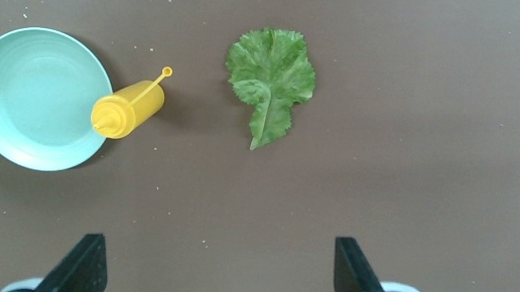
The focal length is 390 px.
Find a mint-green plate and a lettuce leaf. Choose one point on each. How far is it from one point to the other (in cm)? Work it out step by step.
Mint-green plate: at (37, 82), depth ≈ 54.3 cm
Lettuce leaf: at (272, 79), depth ≈ 53.1 cm
Difference across the image ≈ 32.8 cm
Depth difference = 54.3 - 53.1 = 1.2 cm
Straight-line distance = sqrt(difference across the image^2 + depth difference^2) = sqrt(32.8^2 + 1.2^2) = 32.8 cm
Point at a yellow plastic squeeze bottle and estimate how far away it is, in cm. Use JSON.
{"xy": [118, 114], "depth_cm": 39.8}
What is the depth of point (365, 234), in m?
0.585
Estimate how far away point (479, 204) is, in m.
0.575
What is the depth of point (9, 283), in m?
0.604
